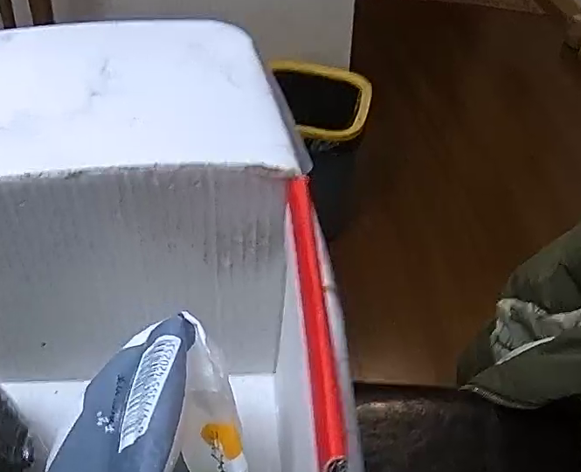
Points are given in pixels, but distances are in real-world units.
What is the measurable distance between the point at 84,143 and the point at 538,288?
18.25 inches

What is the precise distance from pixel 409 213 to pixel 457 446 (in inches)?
35.78

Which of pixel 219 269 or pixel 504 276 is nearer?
pixel 219 269

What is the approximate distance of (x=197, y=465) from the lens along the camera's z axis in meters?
0.13

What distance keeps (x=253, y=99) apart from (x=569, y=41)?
210.8 centimetres

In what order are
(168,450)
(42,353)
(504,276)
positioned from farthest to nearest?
(504,276)
(42,353)
(168,450)

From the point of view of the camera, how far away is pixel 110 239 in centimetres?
20.9

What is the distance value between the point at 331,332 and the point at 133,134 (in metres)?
0.26

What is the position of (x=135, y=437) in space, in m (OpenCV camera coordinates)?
(-0.032, 0.042, 0.130)

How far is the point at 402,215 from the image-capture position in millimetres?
1442

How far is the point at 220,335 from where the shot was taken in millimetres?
248

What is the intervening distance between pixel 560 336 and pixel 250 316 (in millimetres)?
424

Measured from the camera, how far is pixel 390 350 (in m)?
1.18

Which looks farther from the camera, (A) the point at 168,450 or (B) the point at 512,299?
(B) the point at 512,299

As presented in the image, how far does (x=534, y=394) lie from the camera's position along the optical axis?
0.58 metres

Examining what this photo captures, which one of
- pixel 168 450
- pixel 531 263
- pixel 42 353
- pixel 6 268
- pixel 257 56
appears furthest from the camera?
pixel 531 263

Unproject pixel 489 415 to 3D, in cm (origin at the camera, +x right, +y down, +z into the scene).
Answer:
(20.0, 16.3, 60.3)

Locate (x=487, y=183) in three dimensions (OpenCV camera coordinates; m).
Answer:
(0.488, -0.141, 1.560)

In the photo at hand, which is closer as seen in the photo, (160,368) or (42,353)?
(160,368)

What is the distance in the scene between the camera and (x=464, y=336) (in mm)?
1224

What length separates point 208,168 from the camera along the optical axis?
0.19 meters

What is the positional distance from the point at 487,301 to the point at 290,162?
3.341 feet

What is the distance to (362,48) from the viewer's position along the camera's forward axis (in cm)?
195.1
